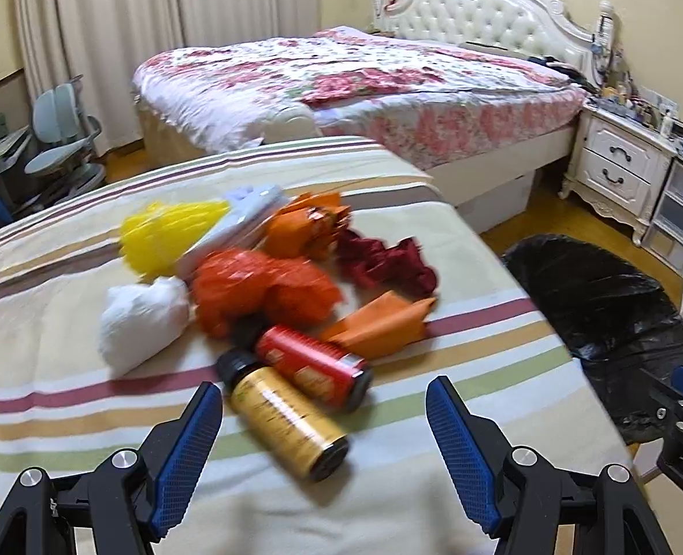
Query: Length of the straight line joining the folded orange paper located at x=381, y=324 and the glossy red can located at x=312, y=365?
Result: 4.0 cm.
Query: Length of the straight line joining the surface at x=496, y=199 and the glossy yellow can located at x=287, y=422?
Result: 135.3 cm.
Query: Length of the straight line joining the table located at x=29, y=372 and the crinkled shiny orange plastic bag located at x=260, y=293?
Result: 17.3 cm.
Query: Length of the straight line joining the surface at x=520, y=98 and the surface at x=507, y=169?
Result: 27.2 cm.
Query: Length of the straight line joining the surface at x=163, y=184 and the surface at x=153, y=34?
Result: 256.1 cm.
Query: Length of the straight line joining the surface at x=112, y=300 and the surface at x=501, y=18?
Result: 248.1 cm.
